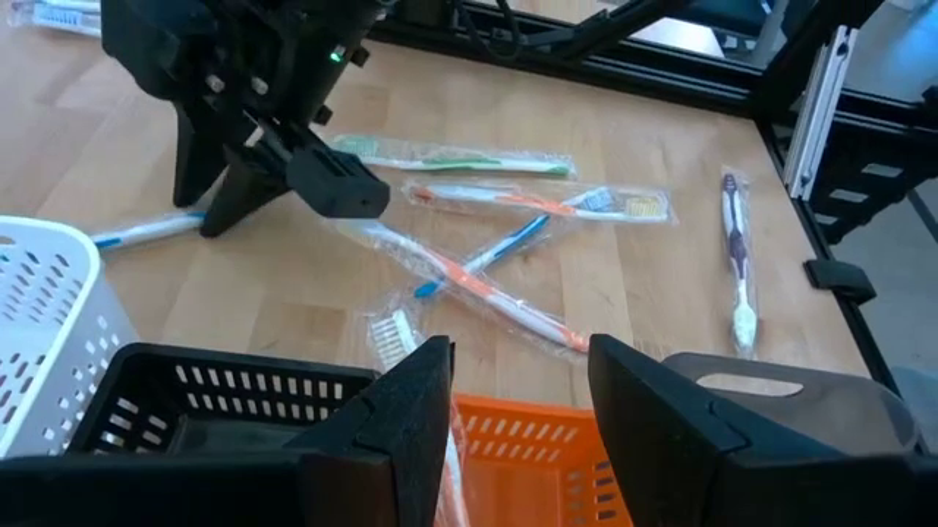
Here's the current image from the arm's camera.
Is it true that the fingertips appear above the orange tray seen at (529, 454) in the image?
yes
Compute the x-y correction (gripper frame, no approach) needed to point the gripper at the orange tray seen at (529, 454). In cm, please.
right: 1.9 and down: 11.8
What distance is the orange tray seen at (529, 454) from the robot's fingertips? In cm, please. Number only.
15.6
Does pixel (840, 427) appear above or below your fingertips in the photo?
below
